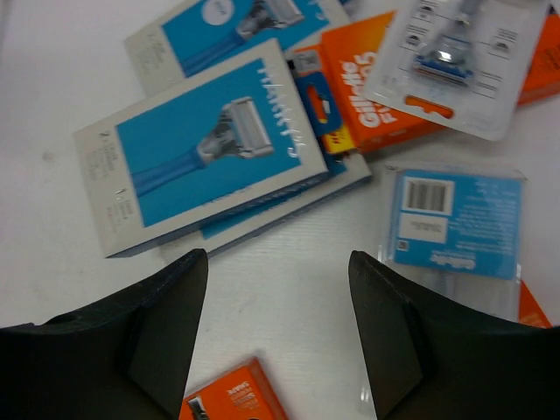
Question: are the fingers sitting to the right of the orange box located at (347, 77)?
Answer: no

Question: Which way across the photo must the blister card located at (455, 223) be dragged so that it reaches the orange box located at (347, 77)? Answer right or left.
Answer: left

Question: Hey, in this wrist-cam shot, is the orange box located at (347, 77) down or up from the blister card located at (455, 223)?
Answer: up

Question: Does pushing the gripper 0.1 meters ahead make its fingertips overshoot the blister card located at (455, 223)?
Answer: yes

